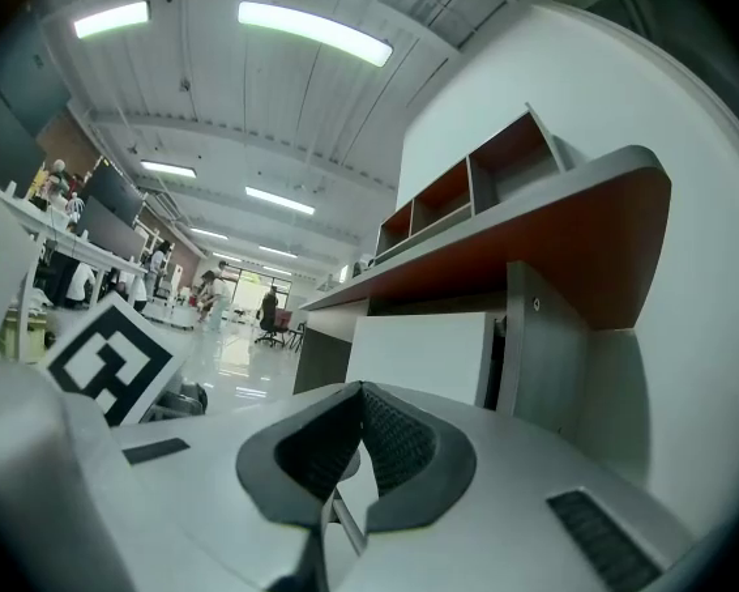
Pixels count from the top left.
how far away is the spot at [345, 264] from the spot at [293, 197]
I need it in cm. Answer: 219.6
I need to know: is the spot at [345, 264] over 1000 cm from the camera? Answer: No.
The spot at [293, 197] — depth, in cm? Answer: 363.8
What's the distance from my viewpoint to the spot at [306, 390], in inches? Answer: 31.5
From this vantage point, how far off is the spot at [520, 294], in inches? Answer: 4.2
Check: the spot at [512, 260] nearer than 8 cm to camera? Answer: No.
